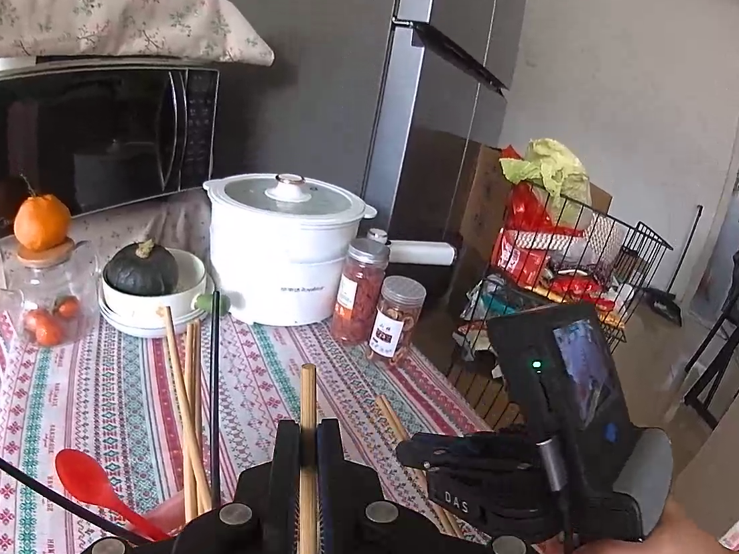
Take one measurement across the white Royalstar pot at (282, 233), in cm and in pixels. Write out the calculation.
True size: about 22.7 cm
Opposite edges: (289, 174), (289, 325)
Size in the image = 325 - 174 = 151 px
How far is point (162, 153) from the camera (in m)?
0.685
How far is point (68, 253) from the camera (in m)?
0.489
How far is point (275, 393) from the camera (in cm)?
51.3
